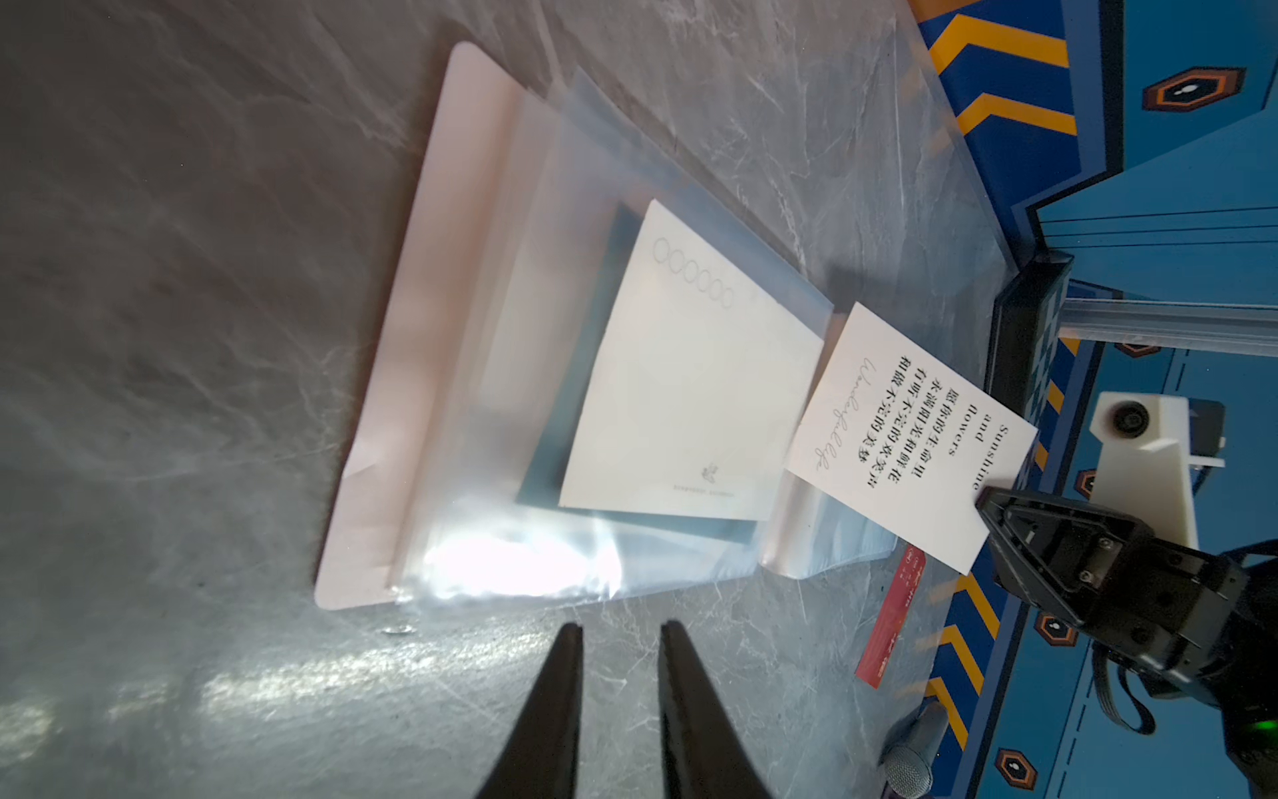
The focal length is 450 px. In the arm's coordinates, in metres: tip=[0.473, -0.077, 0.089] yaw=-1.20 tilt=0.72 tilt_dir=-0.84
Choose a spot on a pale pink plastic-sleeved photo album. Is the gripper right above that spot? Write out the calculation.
Pale pink plastic-sleeved photo album: pixel (414, 361)
Where the gripper would land: (492, 519)
Offset right in the picture ≈ -0.019 m
Offset up in the picture ≈ 0.051 m
Picture right, in the arm's axes = (cos(yaw), sin(yaw)) = (cos(-1.20), sin(-1.20)) = (0.362, -0.932)
Picture up, in the arm's axes = (-sin(yaw), cos(yaw)) = (0.932, 0.362)
Move = offset right × picture right + offset up × picture up = -0.019 × (0.362, -0.932) + 0.051 × (0.932, 0.362) = (0.041, 0.036) m
New position = tip + move = (0.473, -0.077) + (0.041, 0.036) = (0.514, -0.041) m
Length of the move = √(0.041² + 0.036²) = 0.055 m
Lined up (within 0.02 m)? 0.055 ≥ 0.02, so no
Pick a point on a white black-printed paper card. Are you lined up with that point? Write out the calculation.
White black-printed paper card: pixel (906, 444)
Where the gripper would land: (492, 519)
Offset right in the picture ≈ 0.227 m
Offset up in the picture ≈ -0.015 m, ignoring height (the point only appears above the landing spot because of the viewpoint)
Picture right, in the arm's axes = (cos(yaw), sin(yaw)) = (cos(-1.20), sin(-1.20)) = (0.362, -0.932)
Picture up, in the arm's axes = (-sin(yaw), cos(yaw)) = (0.932, 0.362)
Move = offset right × picture right + offset up × picture up = 0.227 × (0.362, -0.932) + (-0.015) × (0.932, 0.362) = (0.068, -0.217) m
New position = tip + move = (0.473, -0.077) + (0.068, -0.217) = (0.541, -0.294) m
Length of the move = √(0.068² + (-0.217)²) = 0.227 m
Lined up (within 0.02 m)? 0.227 ≥ 0.02, so no
